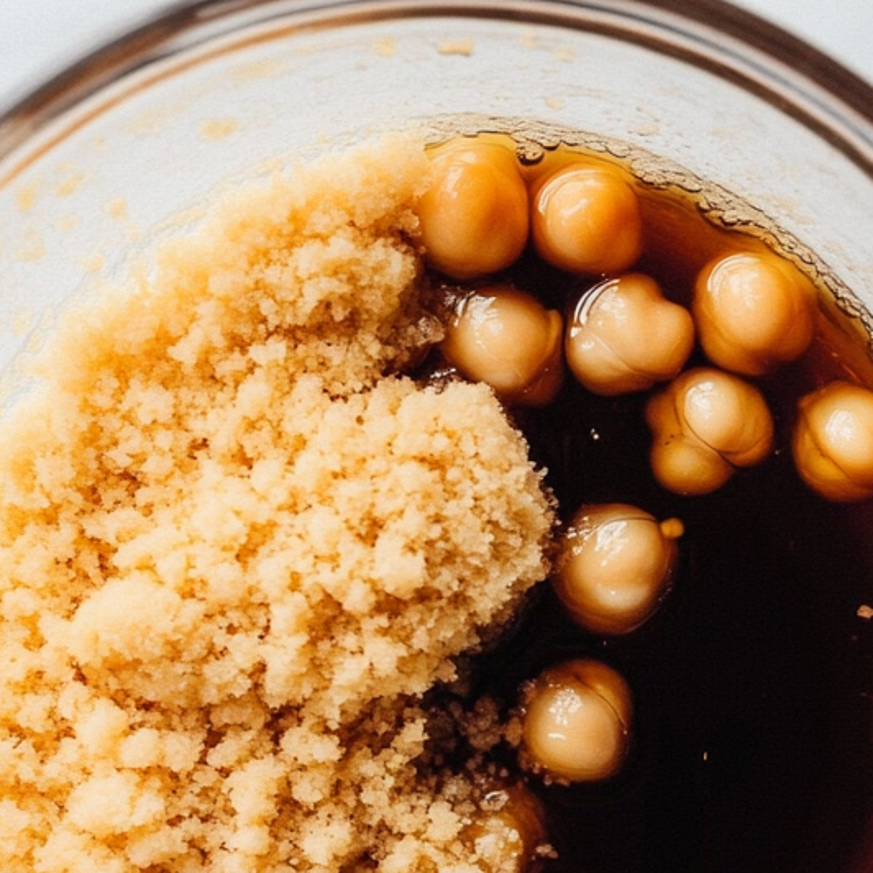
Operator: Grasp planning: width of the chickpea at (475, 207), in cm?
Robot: 1 cm
